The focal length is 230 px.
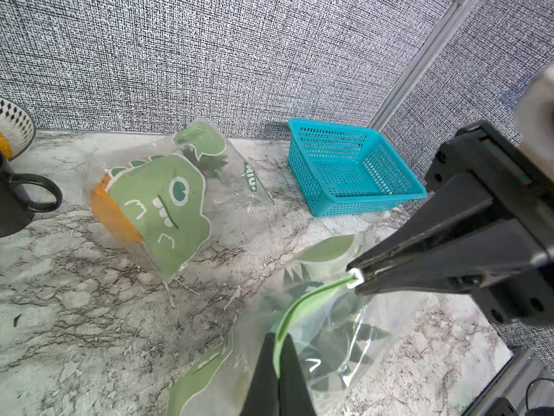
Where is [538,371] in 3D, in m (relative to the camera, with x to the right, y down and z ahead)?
(0.589, 0.344, 0.522)

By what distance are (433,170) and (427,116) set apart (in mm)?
733

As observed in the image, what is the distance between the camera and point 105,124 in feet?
1.735

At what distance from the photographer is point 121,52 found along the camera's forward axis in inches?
18.00

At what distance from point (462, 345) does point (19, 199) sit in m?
0.838

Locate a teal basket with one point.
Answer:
[358, 205]

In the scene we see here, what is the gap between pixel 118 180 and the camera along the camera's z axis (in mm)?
311

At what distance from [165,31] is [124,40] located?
7.7cm

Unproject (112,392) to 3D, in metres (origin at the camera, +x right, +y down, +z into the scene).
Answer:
(-0.197, 0.207, 0.272)

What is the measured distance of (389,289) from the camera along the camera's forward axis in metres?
0.132

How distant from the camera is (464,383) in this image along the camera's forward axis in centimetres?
45.3

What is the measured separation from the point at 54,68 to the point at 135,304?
1.444 ft

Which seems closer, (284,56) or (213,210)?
(213,210)

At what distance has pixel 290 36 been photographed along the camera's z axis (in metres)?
0.553

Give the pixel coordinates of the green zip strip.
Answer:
[304,301]

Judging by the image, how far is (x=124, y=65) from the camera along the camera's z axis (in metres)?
0.474

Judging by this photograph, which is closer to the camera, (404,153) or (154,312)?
(154,312)

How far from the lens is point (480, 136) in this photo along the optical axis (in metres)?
0.127

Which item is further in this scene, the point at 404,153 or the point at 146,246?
the point at 404,153
